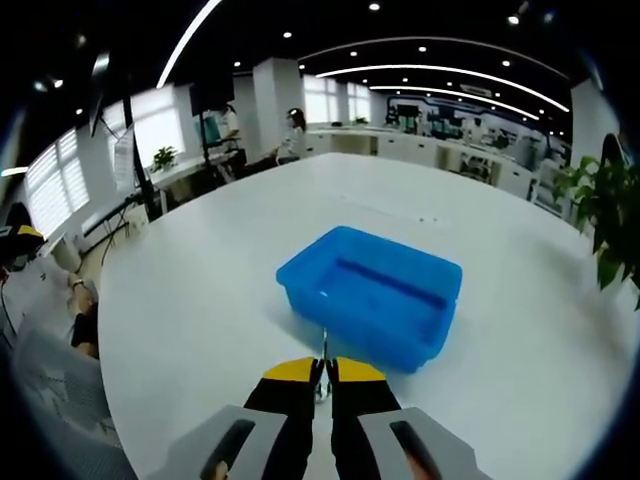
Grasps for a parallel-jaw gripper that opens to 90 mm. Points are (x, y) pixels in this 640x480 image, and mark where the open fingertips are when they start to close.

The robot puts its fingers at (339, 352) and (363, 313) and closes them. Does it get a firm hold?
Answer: Yes

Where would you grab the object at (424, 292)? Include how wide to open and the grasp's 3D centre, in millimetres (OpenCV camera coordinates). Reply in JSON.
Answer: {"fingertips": [[330, 348], [336, 299]], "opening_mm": 58, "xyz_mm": [11, 62, 195]}

